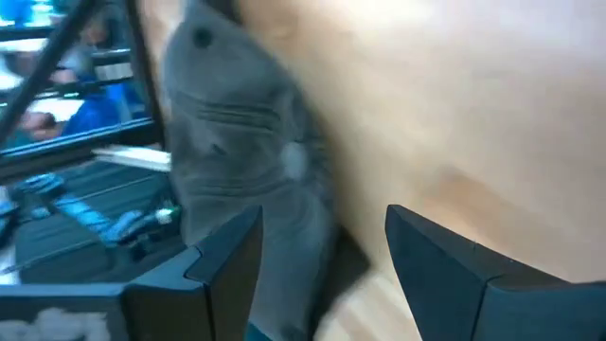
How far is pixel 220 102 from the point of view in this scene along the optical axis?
17.9cm

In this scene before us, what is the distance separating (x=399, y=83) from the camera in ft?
0.361

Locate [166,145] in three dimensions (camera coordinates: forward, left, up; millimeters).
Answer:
(505, 220, 42)

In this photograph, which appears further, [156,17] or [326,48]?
[156,17]

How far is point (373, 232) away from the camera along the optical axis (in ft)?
0.499

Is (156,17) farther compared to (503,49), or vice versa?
(156,17)

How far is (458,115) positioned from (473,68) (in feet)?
0.048

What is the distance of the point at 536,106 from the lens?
3.10 inches

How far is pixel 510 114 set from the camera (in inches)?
3.31

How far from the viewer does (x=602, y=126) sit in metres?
0.070

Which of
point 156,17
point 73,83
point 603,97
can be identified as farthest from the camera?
point 73,83

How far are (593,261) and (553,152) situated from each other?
31 millimetres

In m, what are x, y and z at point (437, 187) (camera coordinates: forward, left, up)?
(0.112, -0.050, -0.006)

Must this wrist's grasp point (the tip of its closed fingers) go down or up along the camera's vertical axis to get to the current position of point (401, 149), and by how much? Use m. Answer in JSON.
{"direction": "up", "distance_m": 0.027}

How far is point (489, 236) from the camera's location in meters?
0.102

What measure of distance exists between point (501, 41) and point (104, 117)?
1849mm

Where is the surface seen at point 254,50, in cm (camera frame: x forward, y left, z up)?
(16.8, 2.5, 6.6)

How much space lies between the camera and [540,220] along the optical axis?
0.087m

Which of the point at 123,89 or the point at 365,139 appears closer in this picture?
the point at 365,139

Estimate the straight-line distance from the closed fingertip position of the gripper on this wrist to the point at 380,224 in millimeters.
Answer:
46

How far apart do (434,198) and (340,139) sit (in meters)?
0.052

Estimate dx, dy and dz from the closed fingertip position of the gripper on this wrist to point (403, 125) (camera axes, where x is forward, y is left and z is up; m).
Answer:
(0.006, -0.028, 0.036)

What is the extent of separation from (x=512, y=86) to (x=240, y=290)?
0.089 meters

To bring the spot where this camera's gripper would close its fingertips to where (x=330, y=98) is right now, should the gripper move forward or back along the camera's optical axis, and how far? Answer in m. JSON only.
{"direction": "forward", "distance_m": 0.034}

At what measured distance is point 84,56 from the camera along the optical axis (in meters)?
1.333

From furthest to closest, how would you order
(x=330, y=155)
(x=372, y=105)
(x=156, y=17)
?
1. (x=156, y=17)
2. (x=330, y=155)
3. (x=372, y=105)
